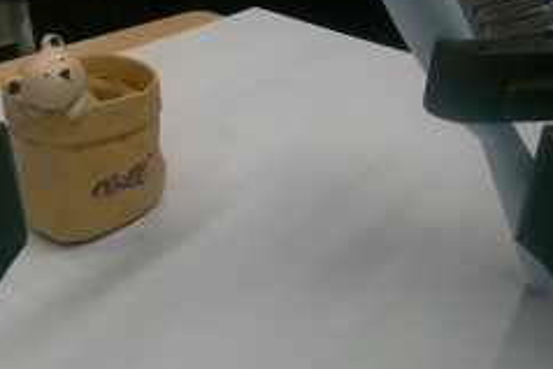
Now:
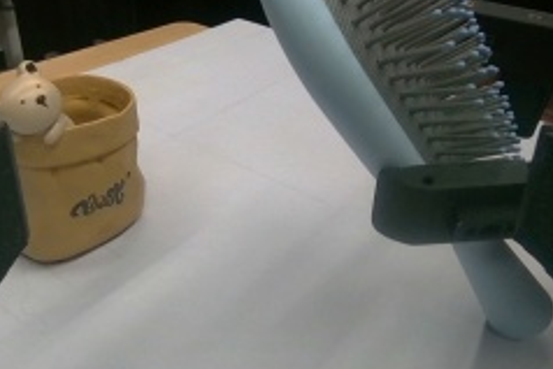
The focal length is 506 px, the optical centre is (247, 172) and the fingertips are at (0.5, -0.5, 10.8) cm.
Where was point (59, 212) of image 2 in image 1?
[80, 191]
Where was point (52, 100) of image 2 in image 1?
[76, 75]
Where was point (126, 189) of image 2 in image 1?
[148, 170]
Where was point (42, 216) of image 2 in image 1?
[64, 196]
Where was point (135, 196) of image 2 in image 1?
[157, 178]
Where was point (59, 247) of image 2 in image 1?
[79, 227]
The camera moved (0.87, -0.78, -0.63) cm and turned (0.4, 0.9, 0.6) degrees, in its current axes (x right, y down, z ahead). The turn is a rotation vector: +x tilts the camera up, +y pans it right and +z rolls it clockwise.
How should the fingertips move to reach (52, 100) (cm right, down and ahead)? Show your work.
Match in image 1: (76, 75)
Lens distortion: small
Without the rotation = (76, 75) rotated by (-0.4, -0.9, -0.6) degrees = (66, 80)
Disparity in y = 80 - 100 = -20 px
Pixels from centre = 80 - 172 = -92 px
Depth = (focal length * move down - pixels from centre * move ahead) / disparity = (506 * (-0.78) - (-92) * (-0.63)) / (-20) = (-394.68 - 57.96) / (-20) = -452.64 / (-20) = 22.6 cm
Right of the camera = (x - centre x) * depth / focal length = (52 - 247) * 22.6 / 506 = -8.7 cm
Down from the camera = (y - centre y) * depth / focal length = (100 - 172) * 22.6 / 506 = -3.2 cm
From the fingertips = (right, down, depth) - fingertips = (-8.7, -3.2, 22.6) - (0.5, -0.5, 10.8) = (-9.2, -2.7, 11.8) cm
Would the fingertips close on that exact spot? no
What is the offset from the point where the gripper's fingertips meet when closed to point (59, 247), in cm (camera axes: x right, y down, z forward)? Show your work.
Match in image 1: (79, 227)
Lens distortion: small
Without the rotation = (79, 227) rotated by (-0.4, -0.9, -0.6) degrees = (71, 233)
Disparity in y = 233 - 247 = -14 px
Pixels from centre = 233 - 172 = 61 px
Depth = (focal length * move down - pixels from centre * move ahead) / disparity = (506 * (-0.78) - 61 * (-0.63)) / (-14) = (-394.68 - (-38.43)) / (-14) = -356.25 / (-14) = 25.4 cm
Right of the camera = (x - centre x) * depth / focal length = (59 - 247) * 25.4 / 506 = -9.4 cm
Down from the camera = (y - centre y) * depth / focal length = (247 - 172) * 25.4 / 506 = 3.8 cm
From the fingertips = (right, down, depth) - fingertips = (-9.4, 3.8, 25.4) - (0.5, -0.5, 10.8) = (-9.9, 4.3, 14.6) cm
Would the fingertips close on that exact spot? no
